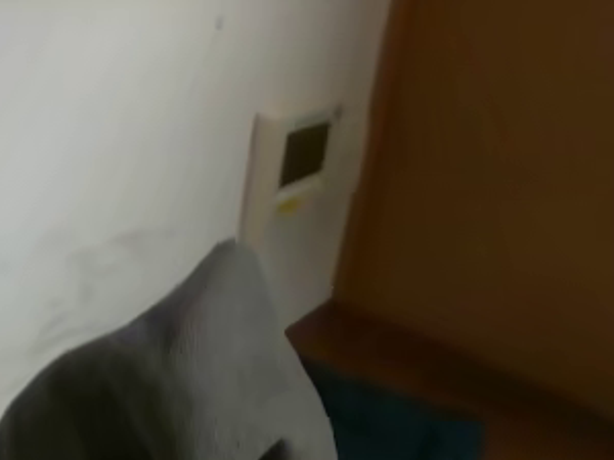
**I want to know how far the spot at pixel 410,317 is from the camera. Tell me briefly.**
The camera is separated from the spot at pixel 410,317 by 31.5 inches.

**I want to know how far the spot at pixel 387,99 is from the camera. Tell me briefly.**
The camera is separated from the spot at pixel 387,99 by 29.7 inches.

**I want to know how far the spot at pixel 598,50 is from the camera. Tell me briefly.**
The camera is separated from the spot at pixel 598,50 by 26.0 inches.

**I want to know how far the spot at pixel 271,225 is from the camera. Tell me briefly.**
The camera is separated from the spot at pixel 271,225 by 24.9 inches.

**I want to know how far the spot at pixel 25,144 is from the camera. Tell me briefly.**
The camera is separated from the spot at pixel 25,144 by 14.3 inches.

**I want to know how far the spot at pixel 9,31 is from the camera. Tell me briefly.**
The camera is separated from the spot at pixel 9,31 by 13.1 inches.

